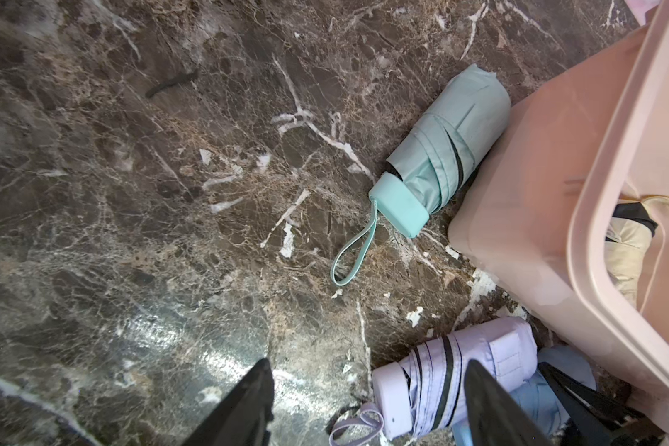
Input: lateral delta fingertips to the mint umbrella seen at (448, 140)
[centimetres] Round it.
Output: right 7
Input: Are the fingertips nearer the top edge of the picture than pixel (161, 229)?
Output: no
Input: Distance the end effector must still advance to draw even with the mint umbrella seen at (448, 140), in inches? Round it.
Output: 7
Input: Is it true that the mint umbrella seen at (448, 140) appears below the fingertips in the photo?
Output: no
